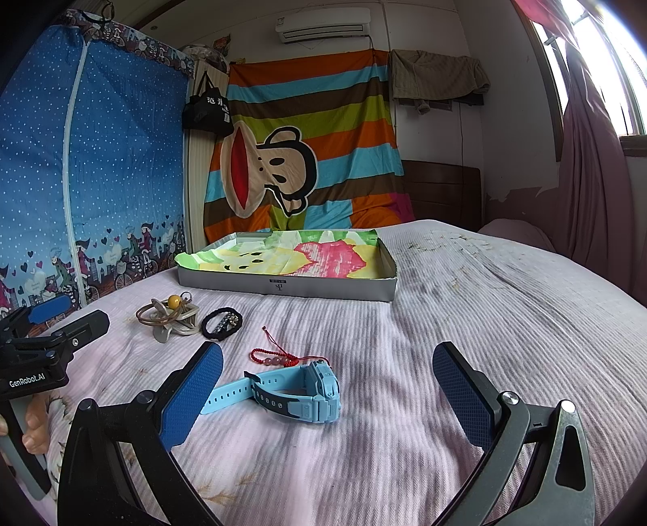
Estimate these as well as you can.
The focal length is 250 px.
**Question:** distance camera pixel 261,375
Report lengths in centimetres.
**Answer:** The camera is 18.7 centimetres from pixel 261,375.

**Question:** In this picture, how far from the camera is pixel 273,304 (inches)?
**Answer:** 12.6 inches, roughly.

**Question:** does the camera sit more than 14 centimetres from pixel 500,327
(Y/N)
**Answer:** Y

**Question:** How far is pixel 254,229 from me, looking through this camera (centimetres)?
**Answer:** Maybe 139.0 centimetres.

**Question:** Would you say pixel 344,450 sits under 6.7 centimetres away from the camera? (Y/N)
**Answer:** N

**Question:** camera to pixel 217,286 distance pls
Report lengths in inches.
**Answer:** It's about 13.7 inches away.

